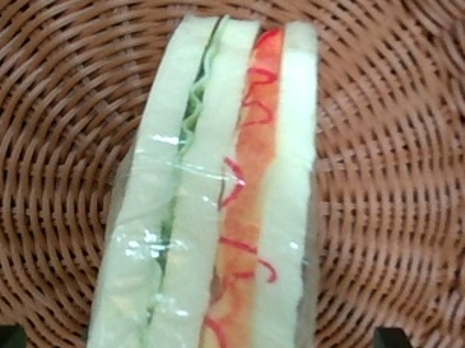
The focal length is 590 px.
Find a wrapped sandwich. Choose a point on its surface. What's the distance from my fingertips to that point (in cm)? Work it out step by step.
Where the fingertips would meet: pixel (204, 336), depth ≈ 16.3 cm
Wrapped sandwich: pixel (214, 292), depth ≈ 14.2 cm
Forward = object depth - fingertip depth = 14.2 - 16.3 = -2.1 cm
Right of the fingertips ≈ 0.4 cm
Down from the fingertips ≈ -1.8 cm
Distance = √(forward² + right² + down²) = √((-2.1)² + 0.4² + (-1.8)²) = 2.8 cm
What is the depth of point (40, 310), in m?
0.23
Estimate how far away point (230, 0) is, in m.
0.21
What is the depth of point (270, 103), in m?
0.17
